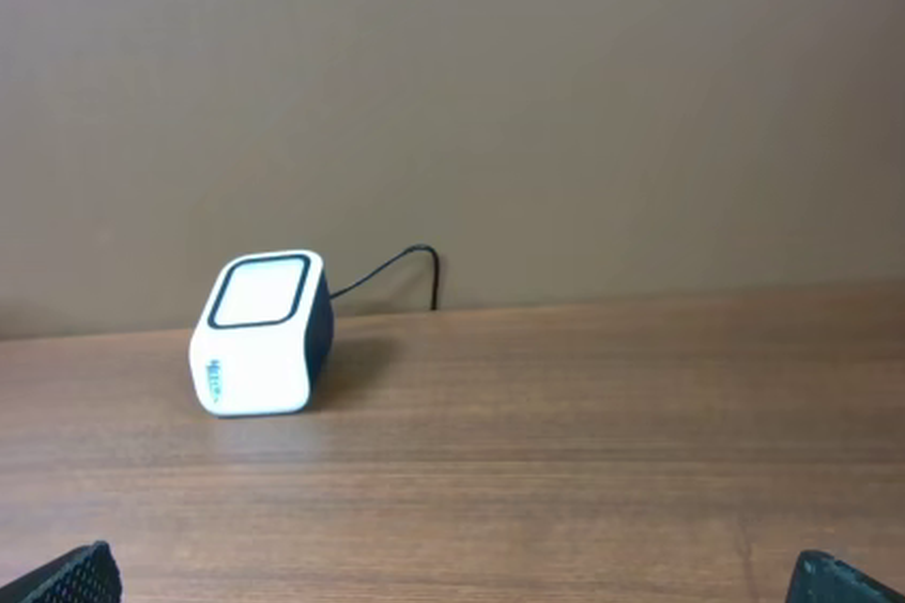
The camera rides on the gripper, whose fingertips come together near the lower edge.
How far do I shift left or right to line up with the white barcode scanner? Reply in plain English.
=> Taken left-right from the claw, the white barcode scanner is located 13.7 cm to the left.
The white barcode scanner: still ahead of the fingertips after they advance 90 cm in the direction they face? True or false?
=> false
